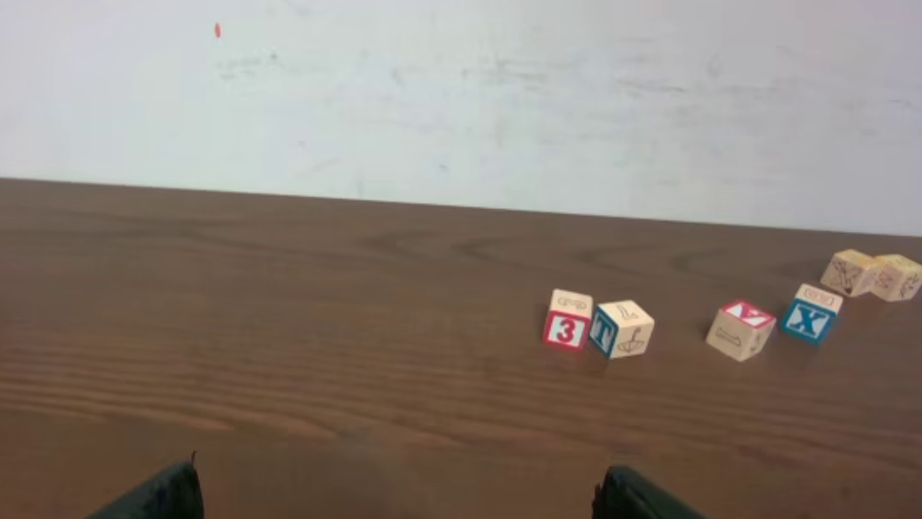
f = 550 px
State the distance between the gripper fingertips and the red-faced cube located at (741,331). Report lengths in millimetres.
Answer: around 386mm
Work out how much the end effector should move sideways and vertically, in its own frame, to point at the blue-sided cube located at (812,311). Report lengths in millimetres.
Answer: 314mm right, then 119mm down
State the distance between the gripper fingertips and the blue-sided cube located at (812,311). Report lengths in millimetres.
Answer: around 450mm
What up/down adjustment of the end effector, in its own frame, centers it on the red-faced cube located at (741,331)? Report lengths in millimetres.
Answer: 122mm down
